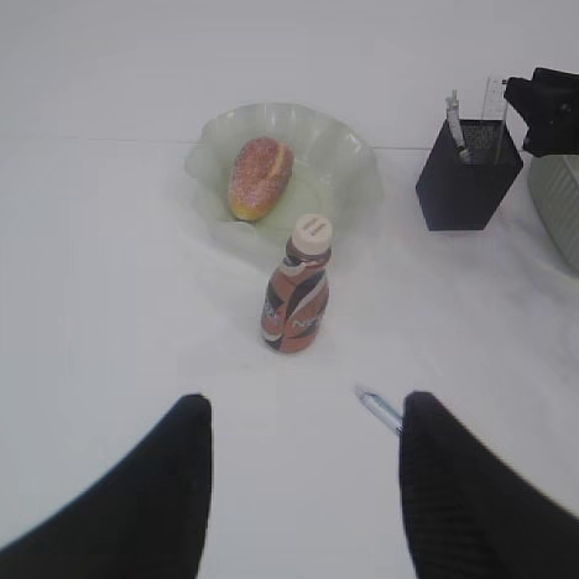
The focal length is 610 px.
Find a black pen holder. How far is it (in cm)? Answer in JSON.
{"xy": [459, 192], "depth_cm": 66.6}
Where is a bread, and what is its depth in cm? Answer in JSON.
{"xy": [264, 163], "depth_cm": 65.9}
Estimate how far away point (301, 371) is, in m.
0.590
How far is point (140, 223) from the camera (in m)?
0.667
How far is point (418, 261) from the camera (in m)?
0.689
